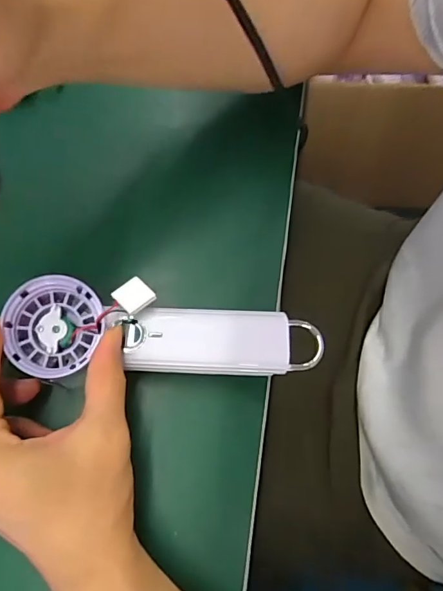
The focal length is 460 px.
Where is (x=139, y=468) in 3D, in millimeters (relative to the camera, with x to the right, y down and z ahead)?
(-59, 121, 298)

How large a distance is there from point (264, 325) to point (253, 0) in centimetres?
20.2

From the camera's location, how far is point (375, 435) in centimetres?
40.5

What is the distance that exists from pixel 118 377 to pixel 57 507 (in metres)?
0.075

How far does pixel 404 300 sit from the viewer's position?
1.352 feet

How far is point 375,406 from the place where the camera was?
0.420 m

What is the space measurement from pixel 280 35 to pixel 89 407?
265 mm

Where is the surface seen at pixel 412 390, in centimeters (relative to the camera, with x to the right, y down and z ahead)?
(14.8, 8.1, 39.4)

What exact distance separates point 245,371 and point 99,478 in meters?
0.115

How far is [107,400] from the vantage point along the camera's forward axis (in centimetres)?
23.5

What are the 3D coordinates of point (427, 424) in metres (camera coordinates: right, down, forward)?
(0.151, 0.103, 0.372)

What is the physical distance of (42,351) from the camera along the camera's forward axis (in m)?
0.264

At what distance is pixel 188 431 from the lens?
1.059 feet

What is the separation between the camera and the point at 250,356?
0.943ft

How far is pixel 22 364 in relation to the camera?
25.0 centimetres

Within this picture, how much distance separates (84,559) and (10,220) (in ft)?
1.038

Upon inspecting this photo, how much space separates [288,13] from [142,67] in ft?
0.388

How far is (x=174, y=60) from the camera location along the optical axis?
257 millimetres
